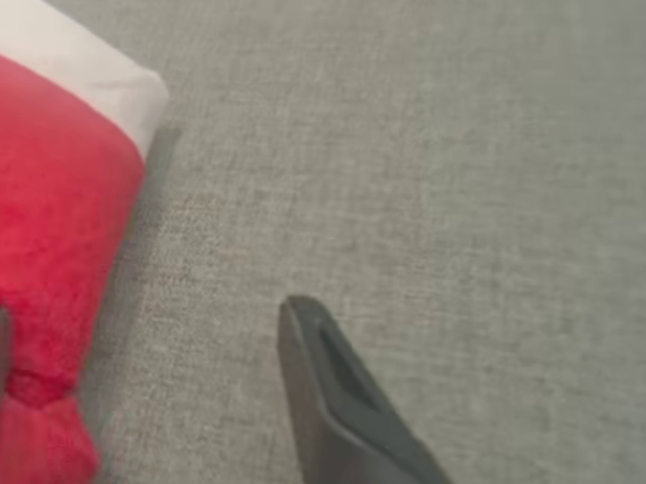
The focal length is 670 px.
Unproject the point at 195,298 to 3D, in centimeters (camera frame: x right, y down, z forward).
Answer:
(-2.4, 1.1, 12.4)

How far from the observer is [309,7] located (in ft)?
0.580

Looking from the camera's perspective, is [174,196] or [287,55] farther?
[287,55]

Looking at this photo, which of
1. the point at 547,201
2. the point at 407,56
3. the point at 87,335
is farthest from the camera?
the point at 407,56

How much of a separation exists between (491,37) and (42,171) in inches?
4.10

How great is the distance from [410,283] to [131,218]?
0.056 meters

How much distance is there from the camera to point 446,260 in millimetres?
127

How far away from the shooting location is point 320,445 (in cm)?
8.5

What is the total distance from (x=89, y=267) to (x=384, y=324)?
0.052m

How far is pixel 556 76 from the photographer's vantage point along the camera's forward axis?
0.507 feet

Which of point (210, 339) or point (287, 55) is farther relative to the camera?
point (287, 55)

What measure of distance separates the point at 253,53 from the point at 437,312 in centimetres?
8.1

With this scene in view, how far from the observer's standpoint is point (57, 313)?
0.108 m

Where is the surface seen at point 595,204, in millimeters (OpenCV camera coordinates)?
(45, -6, 133)

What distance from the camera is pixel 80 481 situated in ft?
0.324

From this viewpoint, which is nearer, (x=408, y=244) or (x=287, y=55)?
(x=408, y=244)

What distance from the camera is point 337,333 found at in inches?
3.92

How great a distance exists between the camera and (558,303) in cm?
12.1

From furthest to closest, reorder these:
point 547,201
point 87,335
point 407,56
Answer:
1. point 407,56
2. point 547,201
3. point 87,335

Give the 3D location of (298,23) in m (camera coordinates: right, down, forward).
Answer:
(-0.007, -0.054, 0.173)

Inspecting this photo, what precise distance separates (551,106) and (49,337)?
0.351ft

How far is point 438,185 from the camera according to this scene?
0.450 ft
